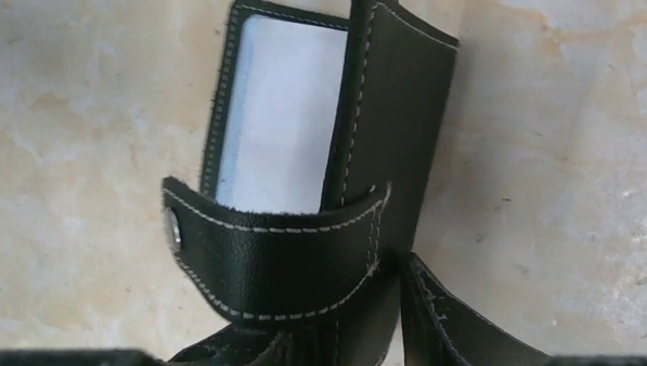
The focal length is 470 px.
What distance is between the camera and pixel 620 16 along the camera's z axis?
131mm

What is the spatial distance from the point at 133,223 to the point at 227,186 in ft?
0.218

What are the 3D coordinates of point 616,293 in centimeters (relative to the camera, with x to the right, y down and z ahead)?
(9.4, 3.6, 13.9)

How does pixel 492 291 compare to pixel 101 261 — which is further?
pixel 101 261

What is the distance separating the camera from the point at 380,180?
4.53 inches

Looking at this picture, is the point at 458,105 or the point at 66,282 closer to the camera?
the point at 458,105

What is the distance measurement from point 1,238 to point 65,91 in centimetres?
8.7

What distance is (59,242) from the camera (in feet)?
0.767

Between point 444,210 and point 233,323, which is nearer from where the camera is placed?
point 233,323

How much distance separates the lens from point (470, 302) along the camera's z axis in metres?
0.158

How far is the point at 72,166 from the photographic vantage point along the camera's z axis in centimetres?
22.5

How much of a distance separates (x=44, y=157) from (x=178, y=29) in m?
0.094

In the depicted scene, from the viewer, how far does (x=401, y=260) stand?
0.435 feet

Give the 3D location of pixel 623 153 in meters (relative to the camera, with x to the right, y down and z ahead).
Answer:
(0.092, -0.009, 0.134)

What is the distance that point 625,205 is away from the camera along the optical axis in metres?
0.135

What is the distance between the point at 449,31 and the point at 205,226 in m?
0.107

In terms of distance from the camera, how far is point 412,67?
0.119 metres

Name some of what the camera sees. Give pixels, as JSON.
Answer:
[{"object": "small round metal snap", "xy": [175, 230]}]
